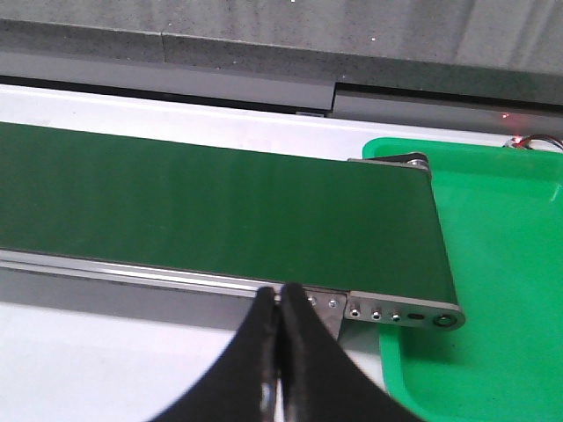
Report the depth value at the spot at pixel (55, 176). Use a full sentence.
Measured from the camera, the spot at pixel (55, 176) is 37.2 centimetres away.
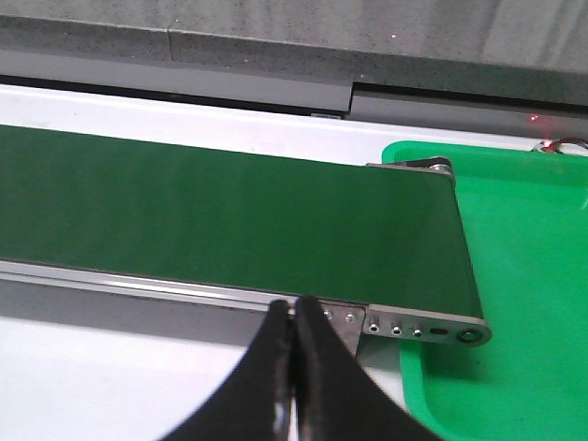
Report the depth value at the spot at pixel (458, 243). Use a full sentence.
Measured from the camera, the spot at pixel (458, 243) is 34.7 centimetres away.
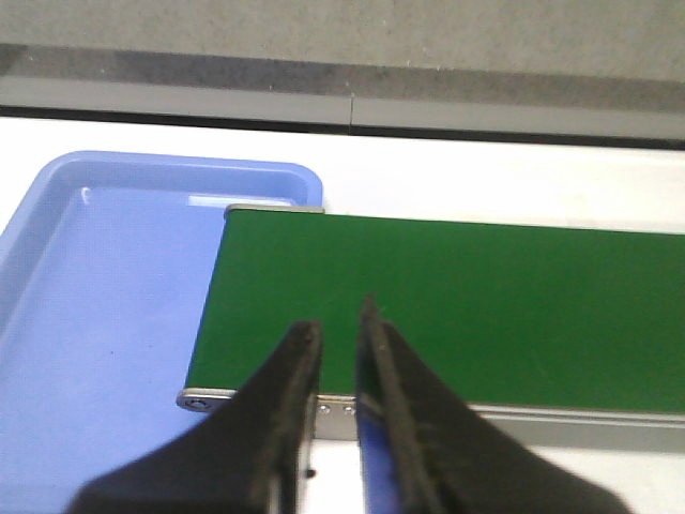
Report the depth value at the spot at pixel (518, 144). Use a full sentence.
Measured from the camera, the spot at pixel (518, 144) is 59.3 centimetres away.
